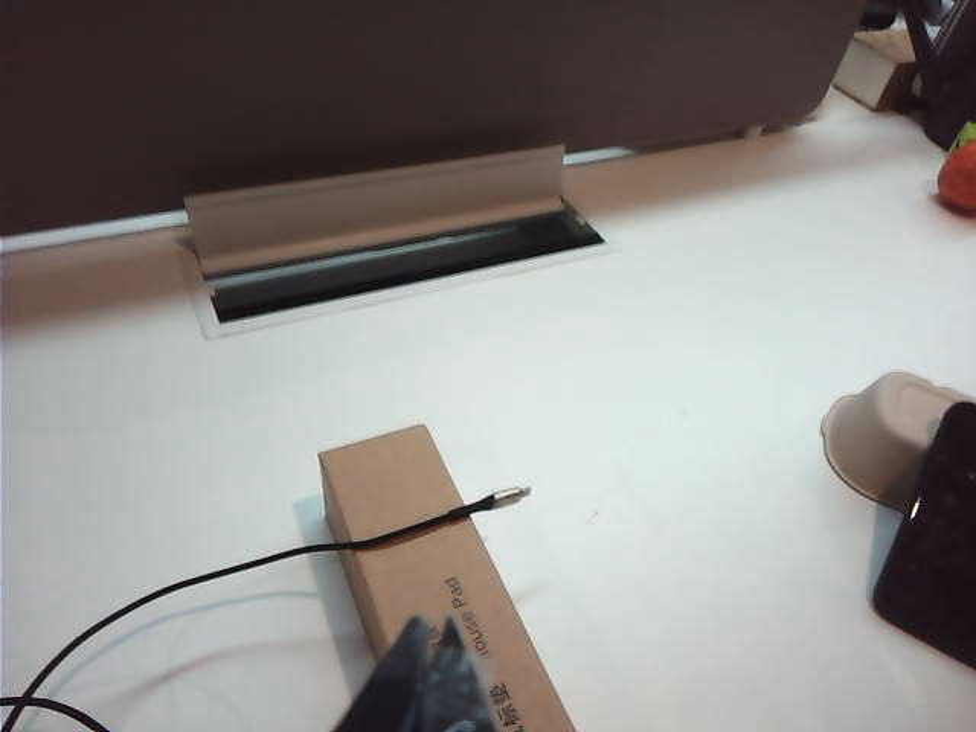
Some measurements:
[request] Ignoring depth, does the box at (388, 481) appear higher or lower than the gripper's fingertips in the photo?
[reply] The box at (388, 481) is higher in the photo.
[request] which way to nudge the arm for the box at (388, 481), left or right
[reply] That's left.
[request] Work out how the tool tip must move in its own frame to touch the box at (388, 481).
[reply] Shift 57 mm left, 167 mm down and 246 mm forward.
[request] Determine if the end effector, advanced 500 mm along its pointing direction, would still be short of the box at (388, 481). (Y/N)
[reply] N
